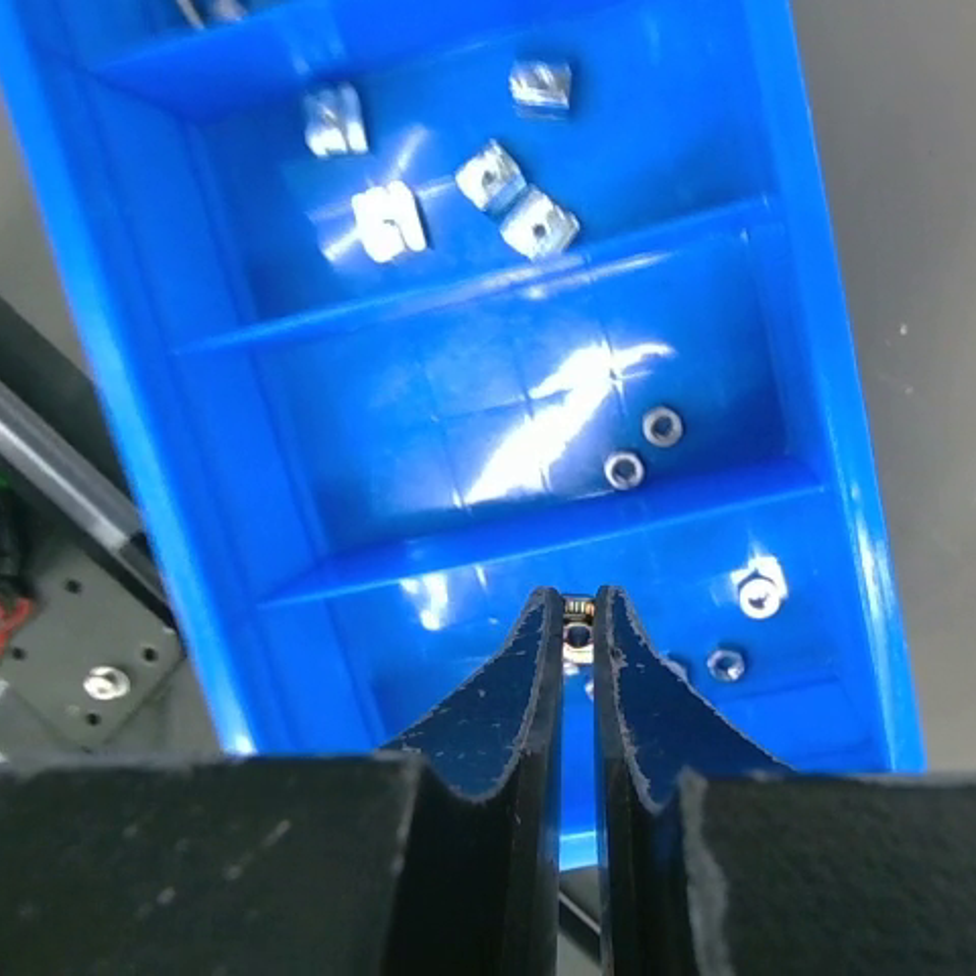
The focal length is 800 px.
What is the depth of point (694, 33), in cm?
25.9
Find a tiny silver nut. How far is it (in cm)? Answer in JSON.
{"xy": [726, 661], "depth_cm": 30.1}
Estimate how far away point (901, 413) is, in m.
0.283
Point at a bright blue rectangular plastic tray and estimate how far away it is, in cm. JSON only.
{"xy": [364, 446], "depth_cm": 29.6}
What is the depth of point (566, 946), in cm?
33.5
